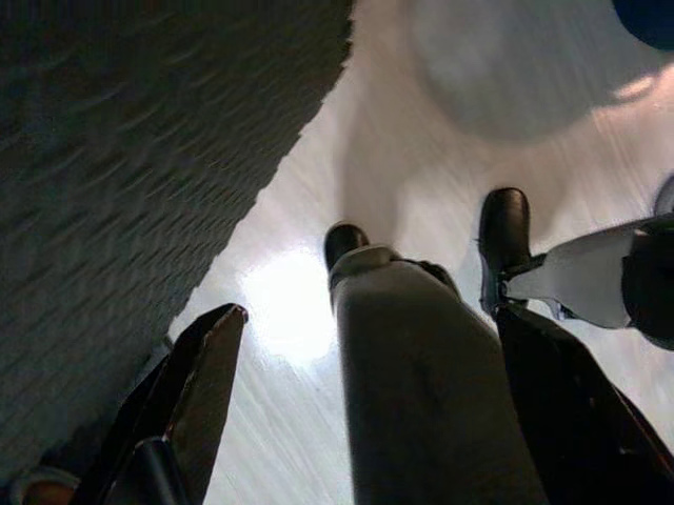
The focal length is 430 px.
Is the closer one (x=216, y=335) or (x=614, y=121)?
(x=216, y=335)

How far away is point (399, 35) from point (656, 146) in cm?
40.1

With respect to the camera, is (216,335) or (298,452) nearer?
(216,335)

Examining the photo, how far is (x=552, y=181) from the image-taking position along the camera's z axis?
612 mm

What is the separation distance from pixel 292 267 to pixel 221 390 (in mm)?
520

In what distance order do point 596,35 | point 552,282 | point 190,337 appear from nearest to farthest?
point 190,337
point 552,282
point 596,35

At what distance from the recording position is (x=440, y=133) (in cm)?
58.8

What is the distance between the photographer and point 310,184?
0.590 m

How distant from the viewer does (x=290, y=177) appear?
586 millimetres

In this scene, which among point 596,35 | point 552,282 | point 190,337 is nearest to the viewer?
point 190,337

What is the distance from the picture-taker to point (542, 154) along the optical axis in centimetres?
60.3

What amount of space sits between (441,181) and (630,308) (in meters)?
0.312

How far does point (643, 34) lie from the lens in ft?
1.888

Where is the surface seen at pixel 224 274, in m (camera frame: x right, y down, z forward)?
(-0.166, 0.033, 0.607)

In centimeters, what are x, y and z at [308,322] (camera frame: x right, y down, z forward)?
(-5.0, 10.6, 63.0)

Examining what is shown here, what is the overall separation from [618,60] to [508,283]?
1.190ft

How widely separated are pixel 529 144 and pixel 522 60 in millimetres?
112

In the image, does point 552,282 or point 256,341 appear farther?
point 256,341

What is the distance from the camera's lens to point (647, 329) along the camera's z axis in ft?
1.078

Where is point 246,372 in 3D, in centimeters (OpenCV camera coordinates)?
(-14.2, 18.3, 64.0)

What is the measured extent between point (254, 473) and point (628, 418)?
707 millimetres

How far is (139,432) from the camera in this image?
68mm

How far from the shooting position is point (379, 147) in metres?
0.587
